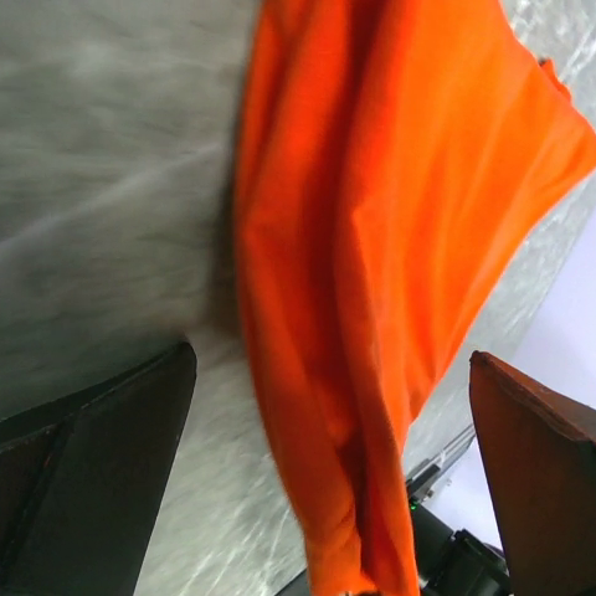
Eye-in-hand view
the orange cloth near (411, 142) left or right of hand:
right
